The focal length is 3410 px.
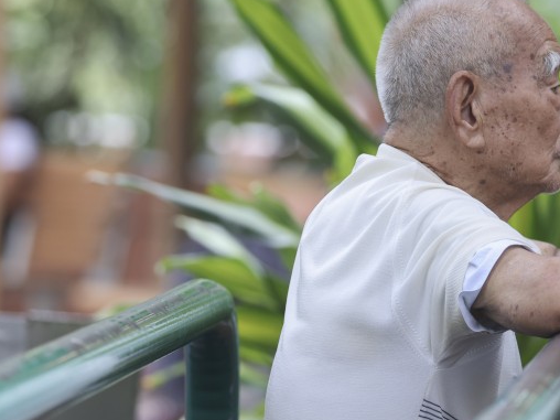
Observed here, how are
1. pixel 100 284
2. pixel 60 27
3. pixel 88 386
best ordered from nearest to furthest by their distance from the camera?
pixel 88 386
pixel 100 284
pixel 60 27

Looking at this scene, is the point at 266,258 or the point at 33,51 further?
the point at 33,51

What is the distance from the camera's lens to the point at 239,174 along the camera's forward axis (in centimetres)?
1787

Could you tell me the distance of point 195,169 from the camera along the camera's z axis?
18699 mm

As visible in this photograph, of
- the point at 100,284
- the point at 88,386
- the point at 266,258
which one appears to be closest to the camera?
the point at 88,386

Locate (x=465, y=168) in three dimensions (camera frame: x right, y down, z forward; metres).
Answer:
(0.17, -0.04, 3.17)

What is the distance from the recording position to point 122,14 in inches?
1054

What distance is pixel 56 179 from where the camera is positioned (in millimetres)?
18042

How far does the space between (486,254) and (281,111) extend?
396 centimetres

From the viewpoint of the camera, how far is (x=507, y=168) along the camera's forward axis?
3.18m

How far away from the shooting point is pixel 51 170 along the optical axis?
18103 mm

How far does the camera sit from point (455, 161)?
3163 millimetres

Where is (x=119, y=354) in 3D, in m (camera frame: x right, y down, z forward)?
(-0.13, 0.11, 2.67)

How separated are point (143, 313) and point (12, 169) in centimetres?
1506

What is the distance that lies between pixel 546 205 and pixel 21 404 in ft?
12.1

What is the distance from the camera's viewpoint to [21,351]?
18.9ft

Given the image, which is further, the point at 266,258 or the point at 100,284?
the point at 100,284

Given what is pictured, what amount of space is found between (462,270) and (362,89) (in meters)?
7.14

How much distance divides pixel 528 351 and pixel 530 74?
2279mm

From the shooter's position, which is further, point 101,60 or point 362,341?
point 101,60

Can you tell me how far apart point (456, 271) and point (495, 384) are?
0.34 m

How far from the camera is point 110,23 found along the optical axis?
2673cm

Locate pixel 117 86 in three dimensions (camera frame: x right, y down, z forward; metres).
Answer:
(-1.34, -1.02, 28.08)
